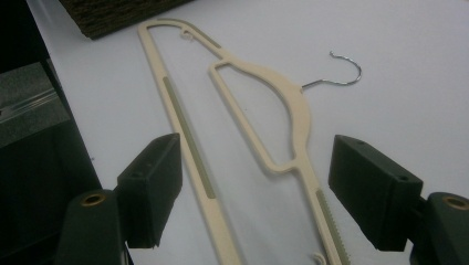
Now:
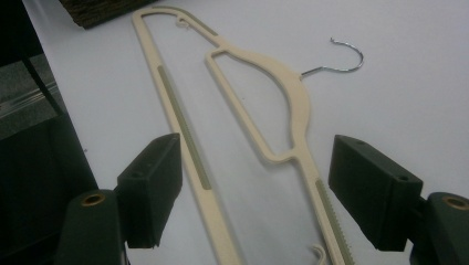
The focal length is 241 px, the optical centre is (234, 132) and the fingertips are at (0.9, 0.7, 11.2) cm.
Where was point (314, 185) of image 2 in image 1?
[314, 195]
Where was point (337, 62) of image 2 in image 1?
[336, 75]
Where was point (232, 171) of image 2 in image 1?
[236, 180]
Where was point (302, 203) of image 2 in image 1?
[303, 212]
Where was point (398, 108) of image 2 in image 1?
[396, 120]
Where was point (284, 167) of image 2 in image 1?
[286, 177]
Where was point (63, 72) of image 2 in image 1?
[70, 79]
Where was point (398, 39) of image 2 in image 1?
[395, 53]
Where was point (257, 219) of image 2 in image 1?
[259, 227]
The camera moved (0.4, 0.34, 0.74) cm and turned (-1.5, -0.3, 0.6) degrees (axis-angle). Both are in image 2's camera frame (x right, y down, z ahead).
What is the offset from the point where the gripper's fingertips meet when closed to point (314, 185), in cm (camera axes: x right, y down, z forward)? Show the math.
In image 1: (314, 195)
Lens distortion: small
Corrected for the turn = (314, 195) rotated by (1.5, 0.3, -0.6) degrees = (316, 188)
Shift in y = 188 - 185 = 3 px, too small to triangulate
Depth: about 17.8 cm
Right of the camera = (x - centre x) * depth / focal length = (314 - 234) * 17.8 / 241 = 5.9 cm
Down from the camera = (y - centre y) * depth / focal length = (185 - 132) * 17.8 / 241 = 3.9 cm
From the fingertips = (right, down, depth) - fingertips = (5.9, 3.9, 17.8) - (0.9, 0.7, 11.2) = (5.0, 3.2, 6.6) cm
Between the fingers? no
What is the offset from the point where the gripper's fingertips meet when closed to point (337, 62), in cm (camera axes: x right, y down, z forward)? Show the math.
In image 1: (336, 75)
Lens distortion: small
Corrected for the turn = (336, 75) rotated by (1.5, 0.3, -0.6) degrees = (338, 67)
Shift in y = 67 - 62 = 5 px, too small to triangulate
Depth: about 25.3 cm
Right of the camera: about 11.0 cm
Down from the camera: about -7.4 cm
From the fingertips = (right, down, depth) - fingertips = (11.0, -7.4, 25.3) - (0.9, 0.7, 11.2) = (10.1, -8.1, 14.1) cm
Between the fingers? no
